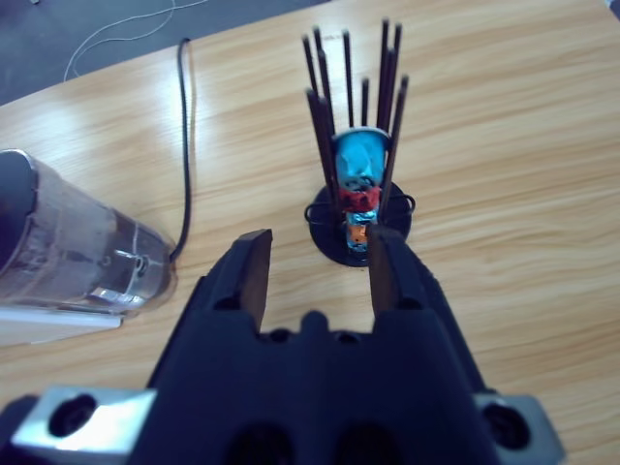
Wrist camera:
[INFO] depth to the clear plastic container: 0.20 m
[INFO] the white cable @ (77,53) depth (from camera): 1.68 m
